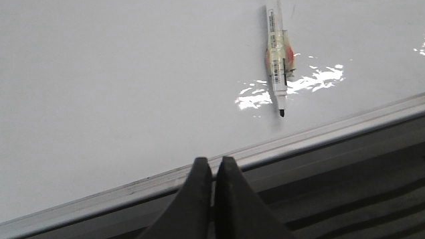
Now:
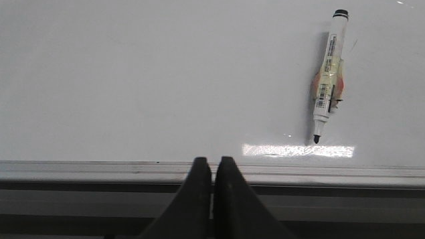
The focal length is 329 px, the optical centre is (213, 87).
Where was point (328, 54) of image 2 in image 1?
[271, 30]
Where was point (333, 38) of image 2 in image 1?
[271, 13]
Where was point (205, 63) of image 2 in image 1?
[161, 72]
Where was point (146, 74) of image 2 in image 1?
[109, 101]
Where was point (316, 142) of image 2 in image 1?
[282, 115]
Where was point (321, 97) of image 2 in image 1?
[275, 73]
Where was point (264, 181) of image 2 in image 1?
[246, 163]
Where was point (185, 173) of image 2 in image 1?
[178, 178]
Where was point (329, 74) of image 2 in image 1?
[277, 50]
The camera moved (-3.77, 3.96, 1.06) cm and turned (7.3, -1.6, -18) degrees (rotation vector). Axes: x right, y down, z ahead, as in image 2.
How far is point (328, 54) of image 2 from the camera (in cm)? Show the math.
Match in image 1: (271, 30)
Lens distortion: small
Without the rotation = (271, 30) rotated by (-7.3, 1.6, 18) degrees = (288, 94)
Shift in x = 288 − 328 = -40 px
Pixels from centre = 288 − 213 = 75 px
Depth = (focal length × move right − pixels from centre × move ahead) / shift = (329 × (-3.77) − 75 × 1.06) / (-40) = (-1240.33 − 79.5) / (-40) = -1319.83 / (-40) = 33.0 cm
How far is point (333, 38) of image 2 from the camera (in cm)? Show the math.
Match in image 1: (271, 13)
Lens distortion: small
Without the rotation = (271, 13) rotated by (-7.3, 1.6, 18) degrees = (293, 78)
Shift in x = 293 − 333 = -40 px
Pixels from centre = 293 − 213 = 80 px
Depth = (focal length × move right − pixels from centre × move ahead) / shift = (329 × (-3.77) − 80 × 1.06) / (-40) = (-1240.33 − 84.8) / (-40) = -1325.13 / (-40) = 33.1 cm
